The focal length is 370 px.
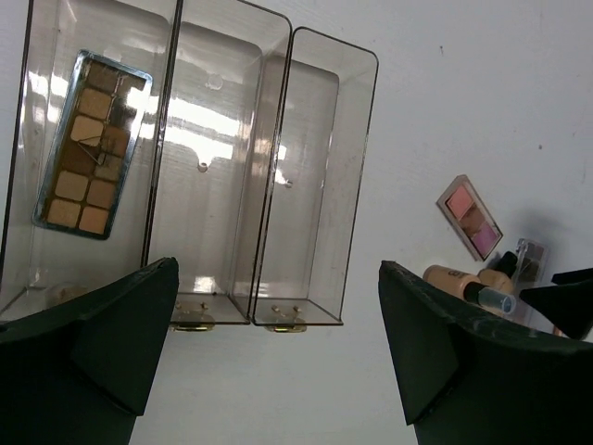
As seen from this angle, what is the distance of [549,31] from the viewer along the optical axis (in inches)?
18.03

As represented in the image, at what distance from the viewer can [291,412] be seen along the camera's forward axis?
37.0 cm

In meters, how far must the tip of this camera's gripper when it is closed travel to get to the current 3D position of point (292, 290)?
0.211

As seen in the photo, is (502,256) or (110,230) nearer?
(110,230)

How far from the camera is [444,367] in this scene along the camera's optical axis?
3.35 inches

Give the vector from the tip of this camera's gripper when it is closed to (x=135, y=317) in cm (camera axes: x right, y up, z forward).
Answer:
(-4.2, -1.1, -3.9)

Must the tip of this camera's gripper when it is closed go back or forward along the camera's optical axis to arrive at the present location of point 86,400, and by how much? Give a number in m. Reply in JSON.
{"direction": "back", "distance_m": 0.065}

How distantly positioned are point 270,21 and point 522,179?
15.22 inches

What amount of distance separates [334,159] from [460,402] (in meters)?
0.286

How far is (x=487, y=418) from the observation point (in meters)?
0.069

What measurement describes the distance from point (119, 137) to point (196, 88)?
2.92 inches

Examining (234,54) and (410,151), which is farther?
(410,151)

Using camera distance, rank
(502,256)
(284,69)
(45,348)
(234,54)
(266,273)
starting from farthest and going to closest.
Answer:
(502,256)
(266,273)
(234,54)
(284,69)
(45,348)

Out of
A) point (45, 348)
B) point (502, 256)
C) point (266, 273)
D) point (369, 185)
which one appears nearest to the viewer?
point (45, 348)

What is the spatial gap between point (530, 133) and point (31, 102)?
535 mm

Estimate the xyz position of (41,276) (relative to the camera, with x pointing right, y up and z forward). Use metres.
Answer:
(-0.186, -0.038, 0.269)

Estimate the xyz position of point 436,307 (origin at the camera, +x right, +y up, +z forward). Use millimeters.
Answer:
(38, -21, 93)

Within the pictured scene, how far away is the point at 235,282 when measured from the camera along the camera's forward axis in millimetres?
324

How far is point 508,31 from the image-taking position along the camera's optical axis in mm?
430

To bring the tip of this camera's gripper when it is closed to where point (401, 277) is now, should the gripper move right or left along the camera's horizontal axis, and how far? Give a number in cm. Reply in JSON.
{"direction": "right", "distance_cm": 4.2}

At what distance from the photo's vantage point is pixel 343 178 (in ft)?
1.066

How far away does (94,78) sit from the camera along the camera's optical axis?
0.262 meters

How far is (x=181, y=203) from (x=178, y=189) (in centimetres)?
1.2

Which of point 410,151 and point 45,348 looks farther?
point 410,151

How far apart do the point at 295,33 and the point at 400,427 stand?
0.440 meters

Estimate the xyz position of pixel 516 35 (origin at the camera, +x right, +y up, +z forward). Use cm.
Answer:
(27.5, 23.1, 43.6)

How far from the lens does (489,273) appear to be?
443 millimetres
